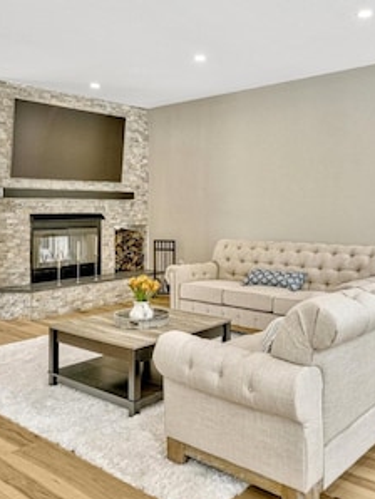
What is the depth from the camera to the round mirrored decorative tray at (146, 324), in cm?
348.1
